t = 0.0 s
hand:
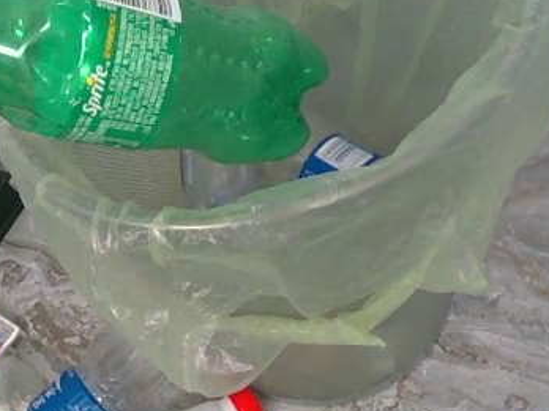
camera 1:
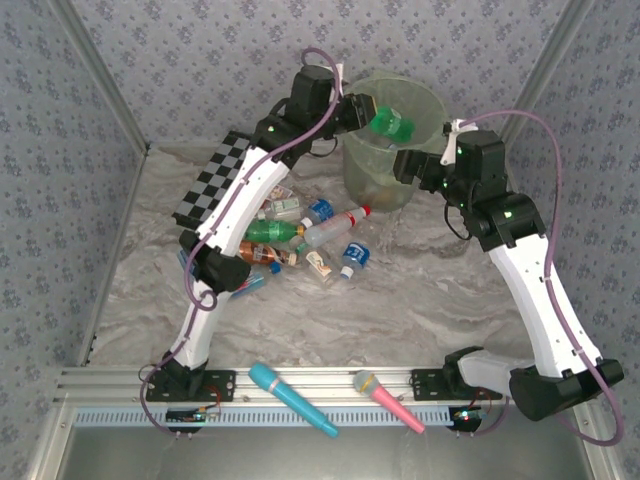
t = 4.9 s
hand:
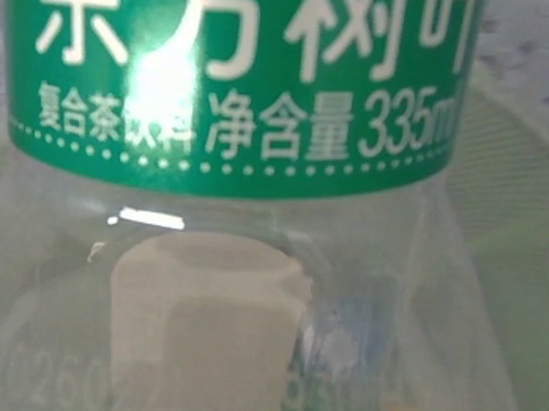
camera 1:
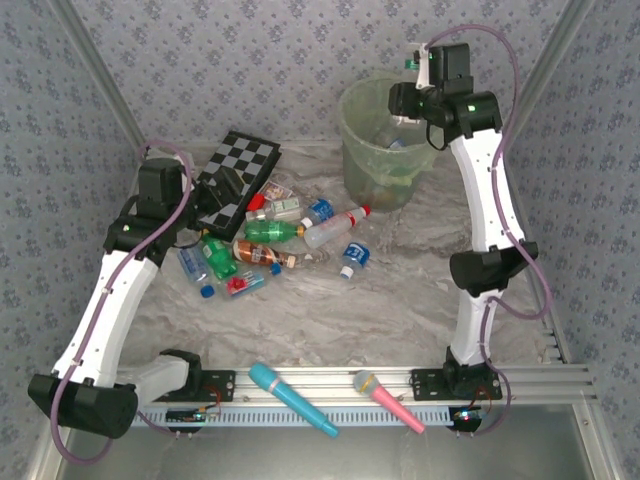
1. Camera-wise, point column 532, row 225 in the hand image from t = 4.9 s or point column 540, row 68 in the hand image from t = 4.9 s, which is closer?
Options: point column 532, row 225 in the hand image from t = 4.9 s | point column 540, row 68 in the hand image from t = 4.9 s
point column 532, row 225 in the hand image from t = 4.9 s
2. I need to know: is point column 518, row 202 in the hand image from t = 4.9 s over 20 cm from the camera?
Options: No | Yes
Yes
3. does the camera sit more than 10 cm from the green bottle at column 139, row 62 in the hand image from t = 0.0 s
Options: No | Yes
Yes
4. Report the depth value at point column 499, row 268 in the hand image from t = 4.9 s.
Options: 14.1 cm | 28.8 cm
28.8 cm
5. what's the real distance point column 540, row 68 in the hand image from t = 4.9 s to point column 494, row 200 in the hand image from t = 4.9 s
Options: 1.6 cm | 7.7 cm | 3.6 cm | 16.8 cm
16.8 cm
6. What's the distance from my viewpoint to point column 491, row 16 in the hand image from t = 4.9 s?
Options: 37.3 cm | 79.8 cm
37.3 cm
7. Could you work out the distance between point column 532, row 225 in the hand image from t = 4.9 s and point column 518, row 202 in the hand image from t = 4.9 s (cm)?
1.2 cm
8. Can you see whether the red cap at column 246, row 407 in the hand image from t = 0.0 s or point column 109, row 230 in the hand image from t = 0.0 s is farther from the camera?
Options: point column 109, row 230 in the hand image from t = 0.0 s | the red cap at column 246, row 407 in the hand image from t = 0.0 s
the red cap at column 246, row 407 in the hand image from t = 0.0 s
